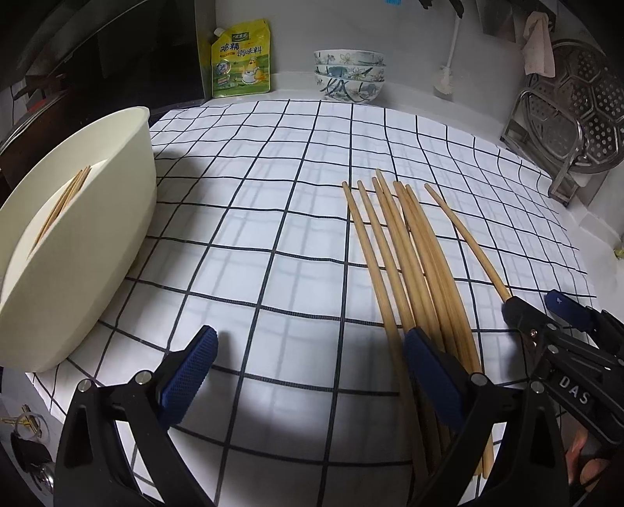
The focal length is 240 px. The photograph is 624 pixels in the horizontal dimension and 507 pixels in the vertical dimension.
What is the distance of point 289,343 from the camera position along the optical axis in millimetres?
119

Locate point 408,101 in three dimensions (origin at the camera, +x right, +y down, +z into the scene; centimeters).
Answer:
(19.9, -33.1, 38.4)

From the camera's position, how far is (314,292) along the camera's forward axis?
0.453 ft

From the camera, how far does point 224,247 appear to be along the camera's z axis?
0.507 feet

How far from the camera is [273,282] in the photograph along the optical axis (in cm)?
14.1

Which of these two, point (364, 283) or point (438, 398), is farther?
point (364, 283)

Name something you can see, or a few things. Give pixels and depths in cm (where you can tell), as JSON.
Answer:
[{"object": "white brush", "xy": [449, 74]}, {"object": "checked cloth", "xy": [273, 234], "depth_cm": 16.2}, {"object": "perforated steamer plate", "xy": [599, 97]}, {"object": "cream tub", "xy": [78, 242]}, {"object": "yellow seasoning pouch", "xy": [242, 59]}]

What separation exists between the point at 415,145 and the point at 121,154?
310 mm

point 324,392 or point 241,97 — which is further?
point 241,97

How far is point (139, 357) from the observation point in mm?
104

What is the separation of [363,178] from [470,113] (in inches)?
16.69

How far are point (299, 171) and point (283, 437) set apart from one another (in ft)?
0.666

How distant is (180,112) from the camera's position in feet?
0.990

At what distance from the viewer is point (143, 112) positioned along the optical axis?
0.137 meters

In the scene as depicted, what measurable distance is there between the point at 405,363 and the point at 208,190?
200mm

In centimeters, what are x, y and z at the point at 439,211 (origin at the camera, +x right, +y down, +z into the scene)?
(11.4, -4.4, 18.8)

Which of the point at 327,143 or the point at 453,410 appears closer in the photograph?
the point at 453,410

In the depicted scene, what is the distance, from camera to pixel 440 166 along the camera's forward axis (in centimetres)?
23.9
